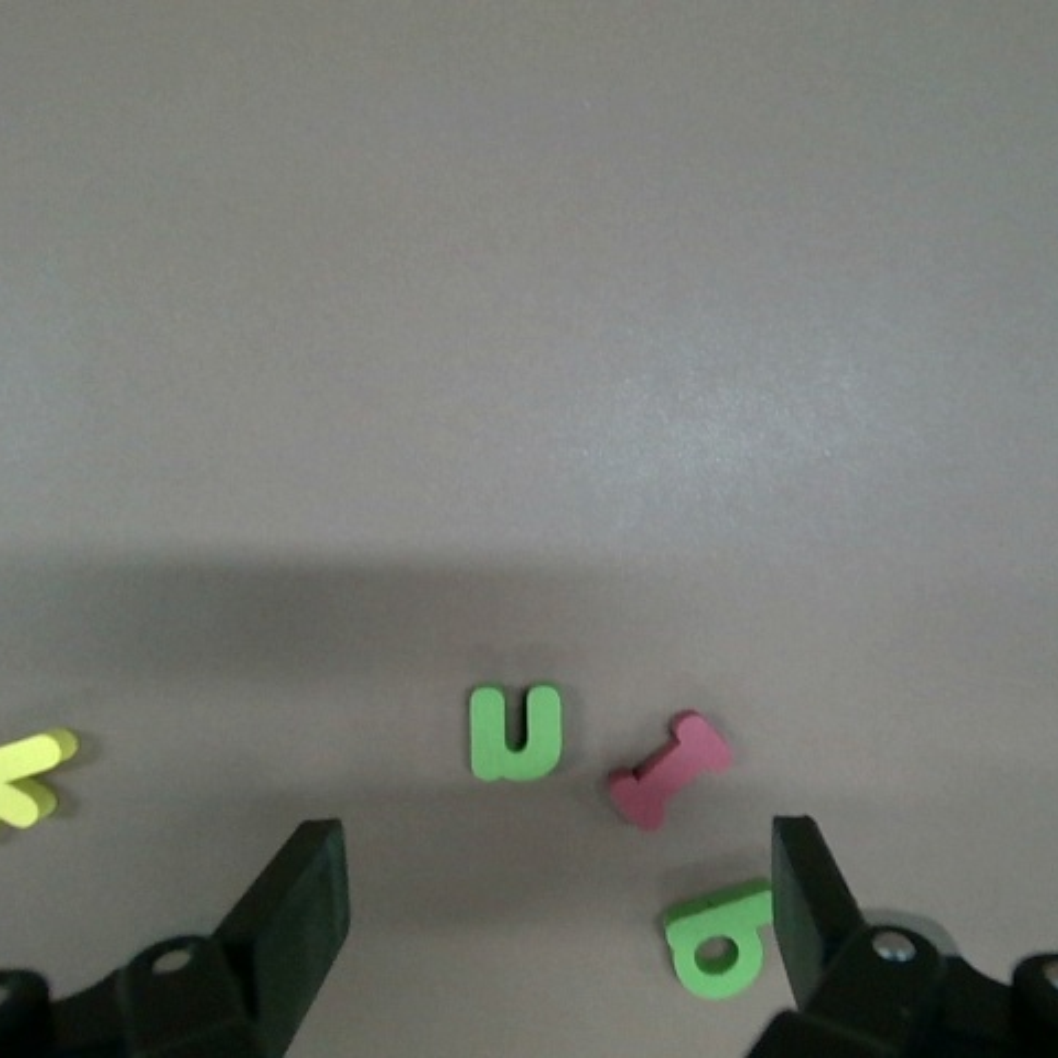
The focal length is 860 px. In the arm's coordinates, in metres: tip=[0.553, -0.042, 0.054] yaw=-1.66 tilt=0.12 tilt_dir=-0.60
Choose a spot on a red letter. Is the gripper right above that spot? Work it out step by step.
Red letter: at (671, 770)
Spot straight below the gripper: (558, 763)
Gap right in the picture ≈ 0.028 m
Gap up in the picture ≈ -0.002 m
Picture right, in the arm's axes = (cos(yaw), sin(yaw)) = (cos(-1.66), sin(-1.66)) = (-0.089, -0.996)
Picture up, in the arm's axes = (-sin(yaw), cos(yaw)) = (0.996, -0.089)
Move = gap right × picture right + gap up × picture up = 0.028 × (-0.089, -0.996) + (-0.002) × (0.996, -0.089) = (-0.004, -0.028) m
New position = tip + move = (0.553, -0.042) + (-0.004, -0.028) = (0.549, -0.070) m
Distance to move = √((-0.004)² + (-0.028)²) = 0.028 m
Lined up (within 0.02 m)? 0.028 ≥ 0.02, so no
